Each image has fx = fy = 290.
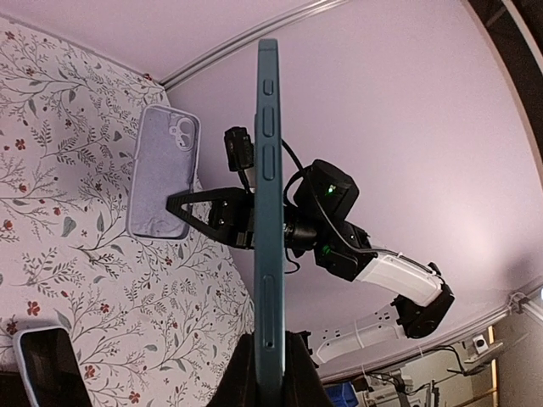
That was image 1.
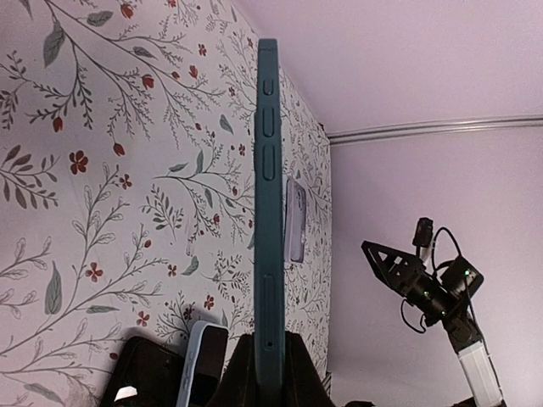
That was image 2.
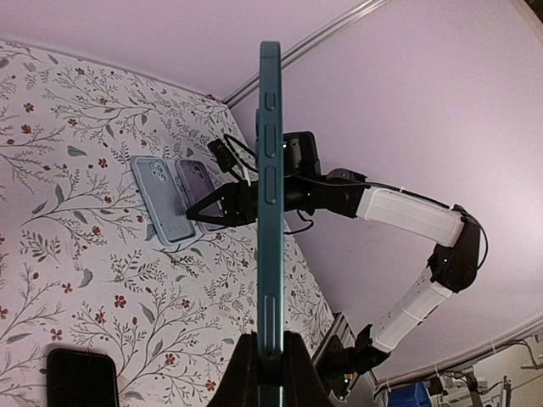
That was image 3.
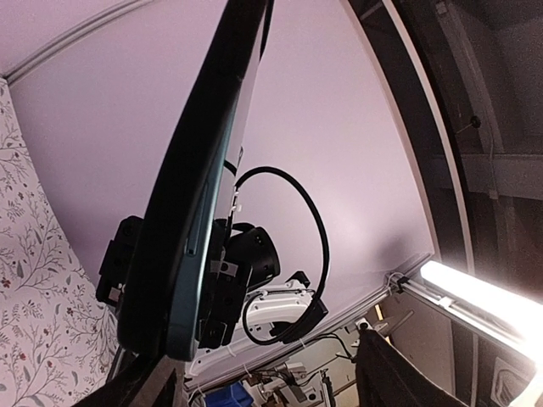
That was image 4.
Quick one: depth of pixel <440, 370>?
I'd say 315 centimeters.
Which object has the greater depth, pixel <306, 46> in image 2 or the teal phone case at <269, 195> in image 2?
Pixel <306, 46> in image 2.
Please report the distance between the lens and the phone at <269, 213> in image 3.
8 centimeters.
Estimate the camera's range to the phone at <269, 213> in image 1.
Approximately 8 centimeters.
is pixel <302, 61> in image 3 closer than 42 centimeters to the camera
no
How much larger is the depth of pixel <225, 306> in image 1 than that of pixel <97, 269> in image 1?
27 centimeters behind.
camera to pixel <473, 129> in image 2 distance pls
The depth is 71 centimeters.
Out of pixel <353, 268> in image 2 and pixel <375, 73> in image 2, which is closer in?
The nearer one is pixel <375, 73> in image 2.
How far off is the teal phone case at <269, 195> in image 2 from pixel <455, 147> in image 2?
87 centimeters or so.
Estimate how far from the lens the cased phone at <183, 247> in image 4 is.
Around 7 centimeters.
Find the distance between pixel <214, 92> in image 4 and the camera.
Roughly 8 centimeters.
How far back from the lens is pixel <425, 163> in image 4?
Looks like 251 centimeters.
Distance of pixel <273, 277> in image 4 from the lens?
Estimated at 28 centimeters.
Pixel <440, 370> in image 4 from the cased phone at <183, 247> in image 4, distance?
Around 467 centimeters, point to point.
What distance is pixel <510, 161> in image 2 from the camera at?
Roughly 64 centimeters.
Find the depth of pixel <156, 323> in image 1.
I'd say 39 centimeters.
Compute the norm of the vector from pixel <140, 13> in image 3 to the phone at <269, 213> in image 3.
approx 54 centimeters
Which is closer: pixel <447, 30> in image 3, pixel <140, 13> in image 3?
Looks like pixel <140, 13> in image 3.
